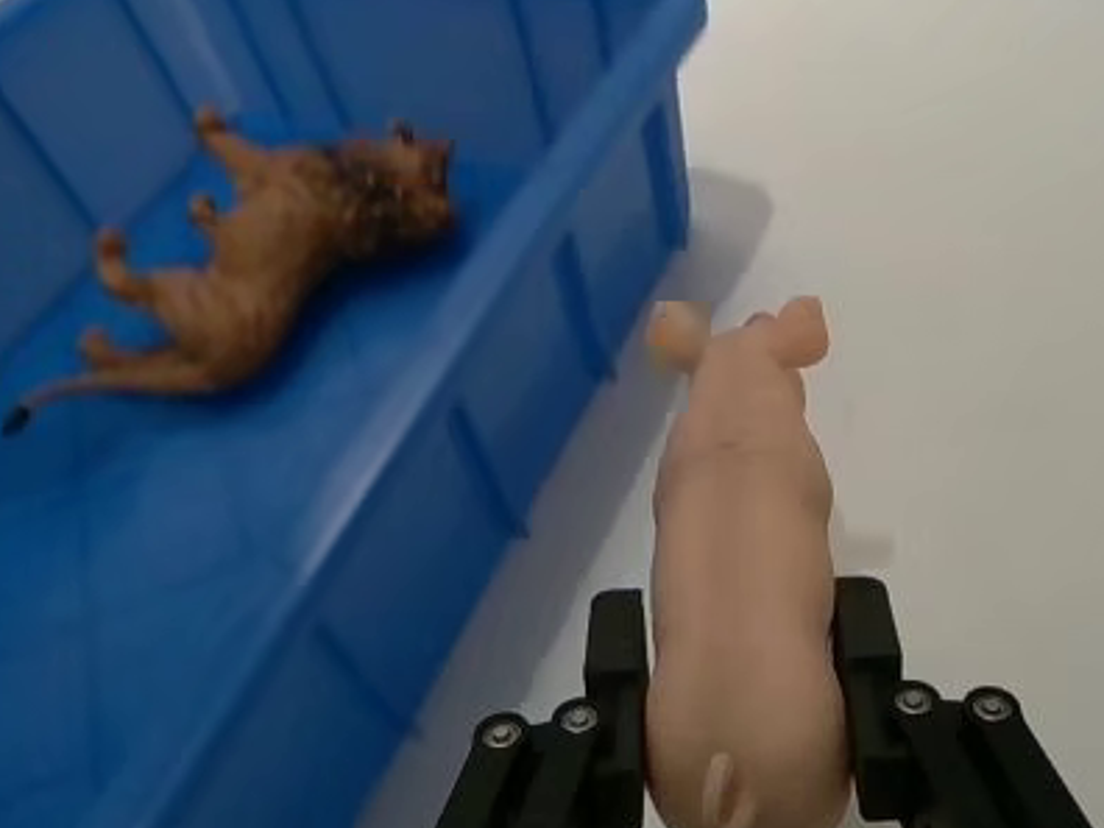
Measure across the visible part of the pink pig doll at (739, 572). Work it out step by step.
Real size ~ 2.7 cm
Opposite edges: (650, 576), (831, 569)
Size in the image = sqrt((831 - 650)**2 + (576 - 569)**2) = 181 px
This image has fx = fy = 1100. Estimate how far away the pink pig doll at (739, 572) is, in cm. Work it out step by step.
Depth = focal length * real size / size in the image = 1100 * 2.7 / 181 = 16.4 cm
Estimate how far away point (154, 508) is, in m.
0.256
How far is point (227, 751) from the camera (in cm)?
15.1
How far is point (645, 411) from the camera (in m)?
0.265
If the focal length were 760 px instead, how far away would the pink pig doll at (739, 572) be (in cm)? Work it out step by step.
Depth = focal length * real size / size in the image = 760 * 2.7 / 181 = 11.3 cm
